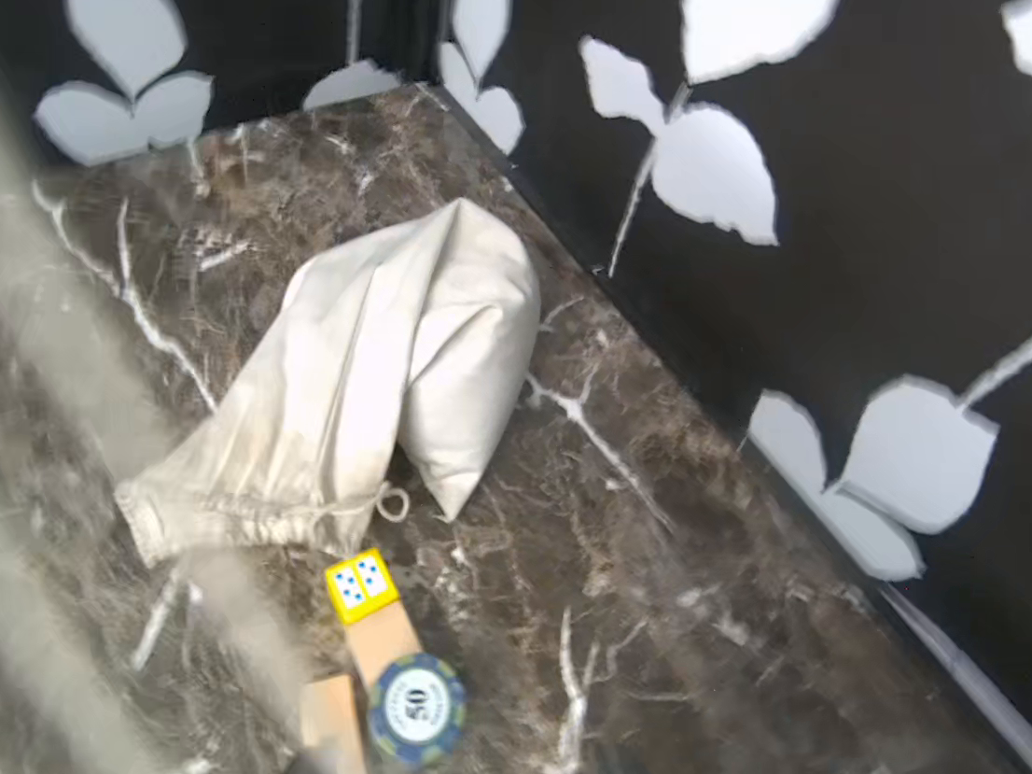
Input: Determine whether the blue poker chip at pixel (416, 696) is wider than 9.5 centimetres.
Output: no
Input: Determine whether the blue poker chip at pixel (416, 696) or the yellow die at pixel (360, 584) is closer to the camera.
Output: the blue poker chip
